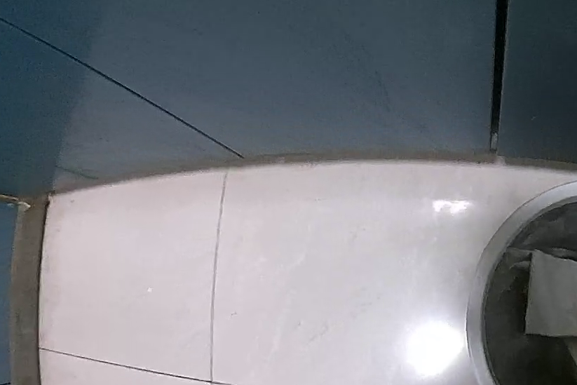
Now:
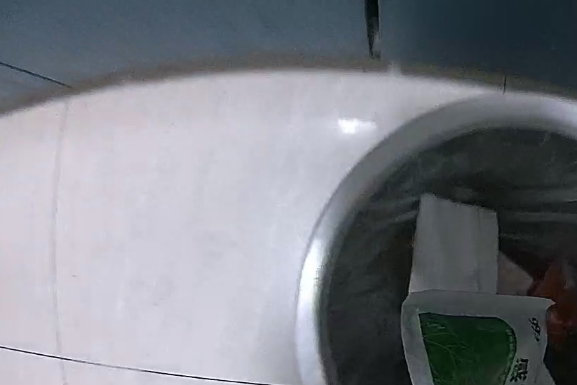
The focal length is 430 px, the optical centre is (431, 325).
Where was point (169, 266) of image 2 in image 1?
[324, 310]
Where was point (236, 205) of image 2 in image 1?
[383, 264]
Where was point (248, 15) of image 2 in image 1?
[406, 123]
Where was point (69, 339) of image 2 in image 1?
[222, 366]
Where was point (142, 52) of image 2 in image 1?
[313, 141]
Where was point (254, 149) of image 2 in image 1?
[396, 221]
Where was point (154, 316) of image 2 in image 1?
[308, 350]
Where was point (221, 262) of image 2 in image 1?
[369, 308]
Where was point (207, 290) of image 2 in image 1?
[357, 330]
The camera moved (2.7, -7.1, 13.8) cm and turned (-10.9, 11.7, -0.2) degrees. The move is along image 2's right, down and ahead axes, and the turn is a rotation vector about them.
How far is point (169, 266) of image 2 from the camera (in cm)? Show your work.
Same point in image 1: (324, 310)
Lens distortion: too large to triangulate
Depth by eye ≈ 45.0 cm
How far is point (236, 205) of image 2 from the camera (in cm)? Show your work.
Same point in image 1: (383, 264)
Lens distortion: too large to triangulate
Depth by eye ≈ 44.4 cm
